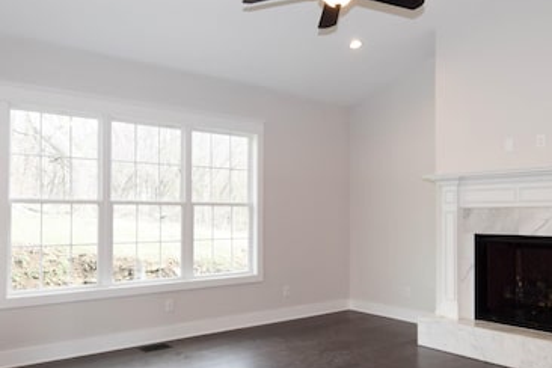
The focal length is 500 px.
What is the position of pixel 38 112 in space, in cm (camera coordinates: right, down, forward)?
(-225, -67, 490)

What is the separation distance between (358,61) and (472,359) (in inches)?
141

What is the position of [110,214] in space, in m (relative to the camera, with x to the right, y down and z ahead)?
(-1.70, 0.33, 5.22)

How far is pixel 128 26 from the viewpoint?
15.8ft

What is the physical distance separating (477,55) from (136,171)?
3775mm

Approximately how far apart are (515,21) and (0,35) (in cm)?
477

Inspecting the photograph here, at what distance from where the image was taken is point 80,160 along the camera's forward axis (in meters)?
5.12

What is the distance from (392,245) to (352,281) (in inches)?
38.3

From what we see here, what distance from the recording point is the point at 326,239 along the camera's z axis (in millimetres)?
7005

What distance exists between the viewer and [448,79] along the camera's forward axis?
528 centimetres

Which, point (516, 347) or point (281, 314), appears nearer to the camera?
point (516, 347)

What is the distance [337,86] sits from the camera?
21.8 feet

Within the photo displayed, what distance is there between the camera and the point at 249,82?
6274 mm

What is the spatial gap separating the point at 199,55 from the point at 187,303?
277 centimetres

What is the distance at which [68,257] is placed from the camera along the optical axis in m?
4.98

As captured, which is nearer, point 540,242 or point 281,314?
point 540,242

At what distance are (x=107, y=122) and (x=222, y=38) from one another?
1.46 meters

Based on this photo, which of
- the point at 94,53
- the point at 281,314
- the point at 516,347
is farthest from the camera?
the point at 281,314

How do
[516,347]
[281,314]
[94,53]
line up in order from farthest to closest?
[281,314], [94,53], [516,347]

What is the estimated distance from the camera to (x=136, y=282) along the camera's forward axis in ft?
17.6

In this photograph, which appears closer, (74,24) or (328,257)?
(74,24)

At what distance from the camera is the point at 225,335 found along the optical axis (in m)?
5.63

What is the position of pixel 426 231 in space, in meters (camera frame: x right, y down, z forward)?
(1.90, 0.61, 6.15)
